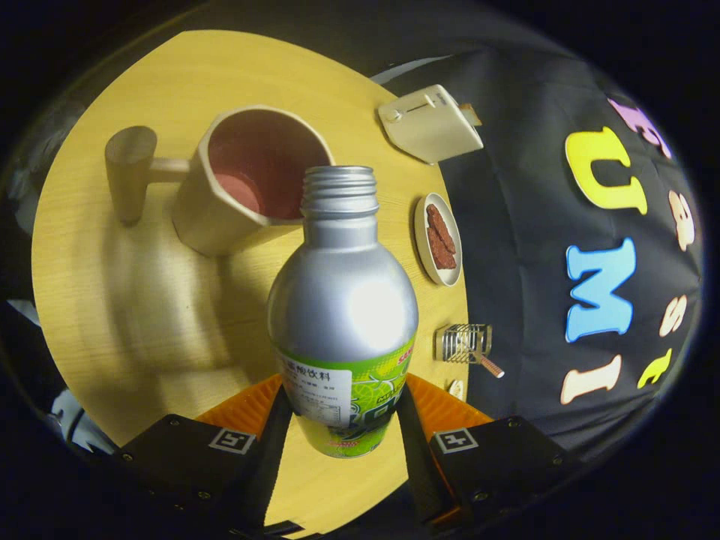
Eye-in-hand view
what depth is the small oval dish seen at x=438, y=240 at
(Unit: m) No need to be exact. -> 0.50
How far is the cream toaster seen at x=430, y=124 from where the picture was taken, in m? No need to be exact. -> 0.39
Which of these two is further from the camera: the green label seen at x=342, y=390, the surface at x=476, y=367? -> surface at x=476, y=367
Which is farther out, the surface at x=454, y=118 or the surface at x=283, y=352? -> surface at x=454, y=118
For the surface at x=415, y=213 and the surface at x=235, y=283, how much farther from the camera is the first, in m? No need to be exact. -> 0.25
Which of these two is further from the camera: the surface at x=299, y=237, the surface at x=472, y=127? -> surface at x=472, y=127
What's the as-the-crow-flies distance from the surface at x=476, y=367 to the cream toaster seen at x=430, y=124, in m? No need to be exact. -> 0.82
